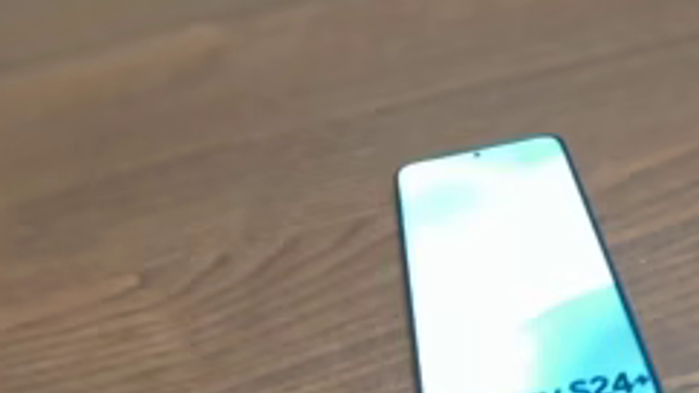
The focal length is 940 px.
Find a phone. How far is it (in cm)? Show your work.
Pixel: (532, 362)
Edge pixels: (410, 318), (617, 279)
Size in the image = √((617 − 410)² + (318 − 279)²) = 211 px
Actual size ≈ 7.5 cm
Depth = focal length × actual size / size in the image = 940 × 7.5 / 211 = 33.4 cm
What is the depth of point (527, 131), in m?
0.439
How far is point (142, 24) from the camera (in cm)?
63.0
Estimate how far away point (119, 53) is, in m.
0.611
